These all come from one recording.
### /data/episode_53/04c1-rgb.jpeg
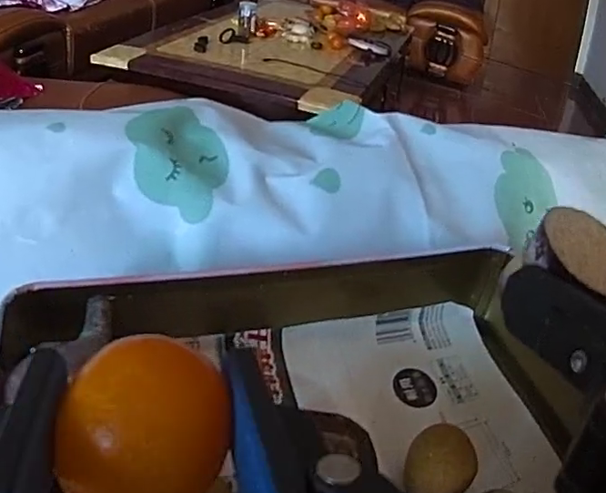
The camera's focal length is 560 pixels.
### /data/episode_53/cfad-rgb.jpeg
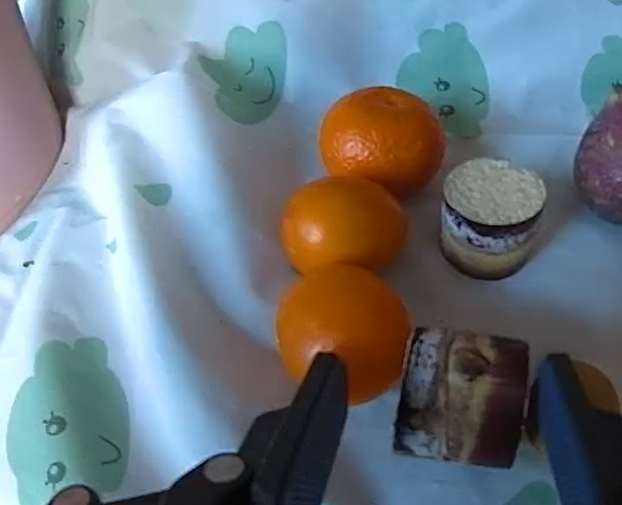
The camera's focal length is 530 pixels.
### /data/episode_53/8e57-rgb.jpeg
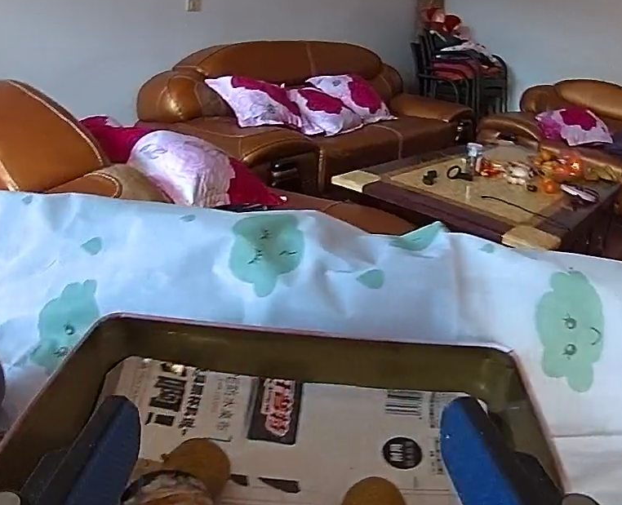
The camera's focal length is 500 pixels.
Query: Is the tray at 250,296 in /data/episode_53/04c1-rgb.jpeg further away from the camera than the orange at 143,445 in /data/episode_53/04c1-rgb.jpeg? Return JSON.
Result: {"value": true}
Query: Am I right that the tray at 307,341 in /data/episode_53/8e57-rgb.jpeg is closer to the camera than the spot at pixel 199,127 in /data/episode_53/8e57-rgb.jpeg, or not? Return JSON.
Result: {"value": true}
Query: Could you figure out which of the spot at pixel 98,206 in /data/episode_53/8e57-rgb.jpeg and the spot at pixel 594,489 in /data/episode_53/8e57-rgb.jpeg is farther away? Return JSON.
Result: {"value": "spot at pixel 98,206 in /data/episode_53/8e57-rgb.jpeg"}
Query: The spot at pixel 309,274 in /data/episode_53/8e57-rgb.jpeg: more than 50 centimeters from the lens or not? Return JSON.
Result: {"value": false}
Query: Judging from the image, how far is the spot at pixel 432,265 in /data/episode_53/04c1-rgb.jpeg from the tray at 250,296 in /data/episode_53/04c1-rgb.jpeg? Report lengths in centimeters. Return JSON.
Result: {"value_cm": 7.5}
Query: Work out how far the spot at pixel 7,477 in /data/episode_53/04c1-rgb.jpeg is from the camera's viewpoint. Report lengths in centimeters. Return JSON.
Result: {"value_cm": 6.8}
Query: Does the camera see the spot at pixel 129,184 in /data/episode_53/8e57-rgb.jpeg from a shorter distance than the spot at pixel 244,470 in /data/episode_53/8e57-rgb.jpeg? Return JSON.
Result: {"value": false}
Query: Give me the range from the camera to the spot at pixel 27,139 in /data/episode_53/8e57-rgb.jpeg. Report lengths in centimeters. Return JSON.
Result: {"value_cm": 106.9}
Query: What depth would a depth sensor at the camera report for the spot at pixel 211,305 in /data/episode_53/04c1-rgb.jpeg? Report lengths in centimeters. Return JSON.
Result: {"value_cm": 19.2}
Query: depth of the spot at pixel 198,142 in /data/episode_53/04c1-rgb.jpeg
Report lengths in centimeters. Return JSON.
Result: {"value_cm": 23.5}
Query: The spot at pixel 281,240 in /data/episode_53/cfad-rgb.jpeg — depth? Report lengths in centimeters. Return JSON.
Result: {"value_cm": 17.8}
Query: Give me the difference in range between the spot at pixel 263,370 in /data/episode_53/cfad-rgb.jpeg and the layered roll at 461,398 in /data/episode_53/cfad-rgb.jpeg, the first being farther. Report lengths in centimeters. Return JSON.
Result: {"value_cm": 3.6}
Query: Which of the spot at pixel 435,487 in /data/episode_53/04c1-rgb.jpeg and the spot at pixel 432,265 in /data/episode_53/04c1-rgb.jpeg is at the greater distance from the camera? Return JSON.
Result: {"value": "spot at pixel 432,265 in /data/episode_53/04c1-rgb.jpeg"}
